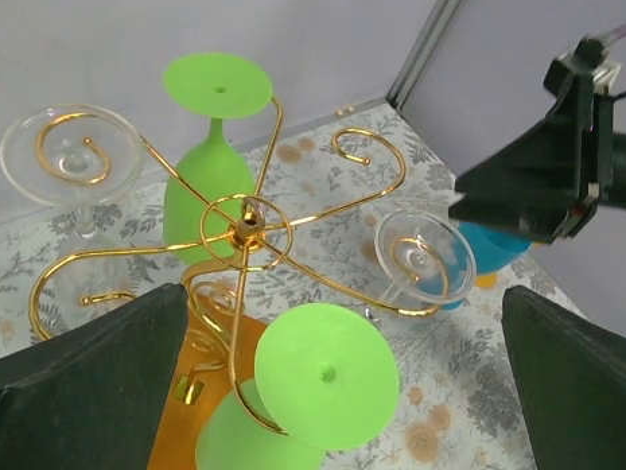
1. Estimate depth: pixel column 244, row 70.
38.6 cm
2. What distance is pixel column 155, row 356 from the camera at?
13.0 cm
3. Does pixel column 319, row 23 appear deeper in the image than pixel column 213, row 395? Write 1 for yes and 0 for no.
1
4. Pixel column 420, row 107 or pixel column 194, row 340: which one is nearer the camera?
Pixel column 194, row 340
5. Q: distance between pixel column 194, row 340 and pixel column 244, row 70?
32.1 cm
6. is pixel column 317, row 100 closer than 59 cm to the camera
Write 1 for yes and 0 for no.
0
